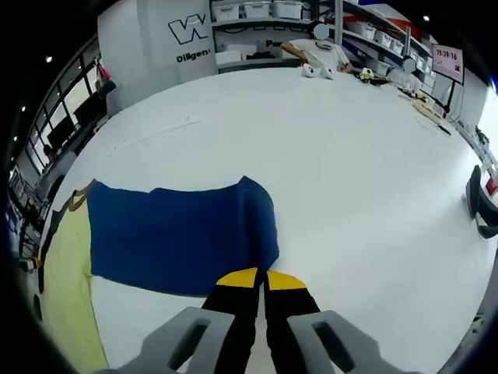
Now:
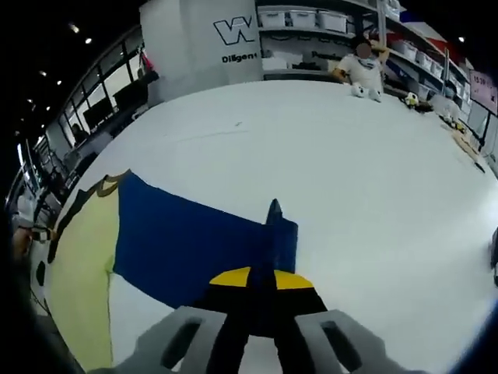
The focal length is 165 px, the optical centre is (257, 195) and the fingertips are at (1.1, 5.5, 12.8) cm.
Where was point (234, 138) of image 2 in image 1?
[193, 129]
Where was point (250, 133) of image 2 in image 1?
[208, 123]
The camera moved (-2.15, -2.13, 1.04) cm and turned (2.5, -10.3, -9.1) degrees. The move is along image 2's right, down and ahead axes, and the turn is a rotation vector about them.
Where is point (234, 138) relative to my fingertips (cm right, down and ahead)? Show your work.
In image 1: (193, 129)
Lens distortion: too large to triangulate
Depth by eye: about 29.8 cm
Right of the camera: about -4.4 cm
Down from the camera: about -10.8 cm
Offset = (right, down, depth) - fingertips = (-4.4, -10.8, 29.8) - (1.1, 5.5, 12.8) = (-5.5, -16.3, 17.0) cm
If I closed now, would that point be between the fingertips? no
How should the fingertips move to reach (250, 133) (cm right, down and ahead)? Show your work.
In image 1: (208, 123)
Lens distortion: small
With the camera's turn undone = (208, 123) rotated by (-2.5, 10.3, 9.1) degrees = (250, 129)
Parallax in y = 129 - 133 = -4 px, too small to triangulate
Depth by eye: about 30.3 cm
Right of the camera: about -1.4 cm
Down from the camera: about -11.9 cm
Offset = (right, down, depth) - fingertips = (-1.4, -11.9, 30.3) - (1.1, 5.5, 12.8) = (-2.5, -17.4, 17.5) cm
If I closed now, would that point be between the fingertips? no
